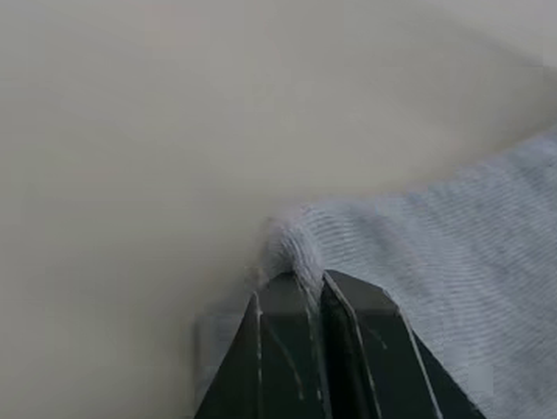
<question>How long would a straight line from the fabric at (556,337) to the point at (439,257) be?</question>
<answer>1.0 inches</answer>
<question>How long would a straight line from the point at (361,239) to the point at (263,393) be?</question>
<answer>2.1 inches</answer>
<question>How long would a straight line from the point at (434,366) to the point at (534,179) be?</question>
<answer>3.1 inches</answer>
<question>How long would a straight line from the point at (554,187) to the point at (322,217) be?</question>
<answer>2.2 inches</answer>
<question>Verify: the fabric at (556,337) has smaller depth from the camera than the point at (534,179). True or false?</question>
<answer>True</answer>
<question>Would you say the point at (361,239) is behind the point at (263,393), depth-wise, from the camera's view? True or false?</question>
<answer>True</answer>
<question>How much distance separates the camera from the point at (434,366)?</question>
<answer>2.7 inches</answer>
